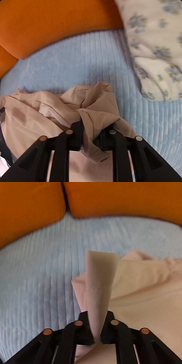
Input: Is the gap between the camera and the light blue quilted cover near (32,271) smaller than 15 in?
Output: yes
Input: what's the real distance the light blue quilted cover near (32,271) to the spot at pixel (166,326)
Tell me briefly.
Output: Just about 13.6 in.
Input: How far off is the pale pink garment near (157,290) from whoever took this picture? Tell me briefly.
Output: 6.4 in.
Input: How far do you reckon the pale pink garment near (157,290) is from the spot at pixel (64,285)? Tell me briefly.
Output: Somewhere around 7.8 in.
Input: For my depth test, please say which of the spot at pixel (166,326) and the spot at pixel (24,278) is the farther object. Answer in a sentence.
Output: The spot at pixel (24,278) is more distant.
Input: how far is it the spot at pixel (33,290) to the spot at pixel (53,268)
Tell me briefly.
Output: About 3.0 in, straight-line.
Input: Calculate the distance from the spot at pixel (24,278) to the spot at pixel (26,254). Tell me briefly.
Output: Roughly 3.4 in.
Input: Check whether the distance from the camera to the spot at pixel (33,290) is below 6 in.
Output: no
